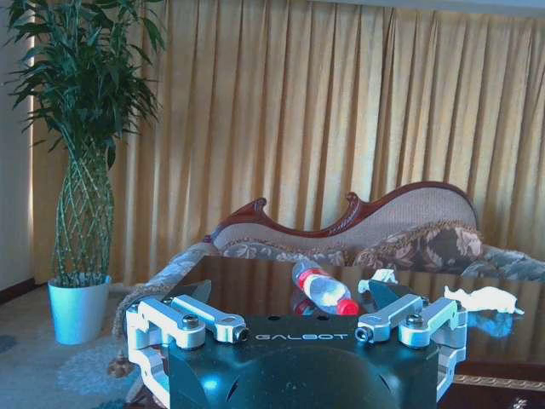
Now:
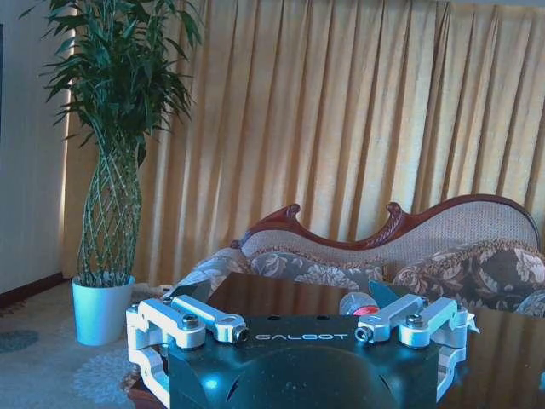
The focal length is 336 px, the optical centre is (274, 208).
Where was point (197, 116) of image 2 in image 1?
[164, 118]
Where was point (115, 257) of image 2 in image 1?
[90, 258]
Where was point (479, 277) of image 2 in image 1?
[426, 254]
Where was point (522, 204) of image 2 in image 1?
[465, 188]
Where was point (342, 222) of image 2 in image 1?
[307, 213]
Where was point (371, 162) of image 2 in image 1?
[331, 156]
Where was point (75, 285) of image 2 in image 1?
[51, 287]
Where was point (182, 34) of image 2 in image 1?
[145, 39]
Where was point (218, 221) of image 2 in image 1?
[190, 218]
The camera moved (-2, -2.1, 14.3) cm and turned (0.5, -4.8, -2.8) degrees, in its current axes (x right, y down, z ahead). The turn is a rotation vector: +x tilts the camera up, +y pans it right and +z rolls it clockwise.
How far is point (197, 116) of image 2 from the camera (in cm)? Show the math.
Same point in image 1: (164, 118)
Lens distortion: small
Without the rotation = (164, 118) rotated by (-0.5, 4.8, 2.8) degrees = (199, 119)
Shift in y = 119 - 116 = 3 px, too small to triangulate
Depth by eye ~ 248.1 cm
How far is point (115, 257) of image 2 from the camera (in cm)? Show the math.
Same point in image 1: (90, 258)
Lens distortion: small
Without the rotation = (90, 258) rotated by (-0.5, 4.8, 2.8) degrees = (123, 251)
Shift in x = 123 - 115 = 8 px, too small to triangulate
Depth by eye ~ 201.5 cm
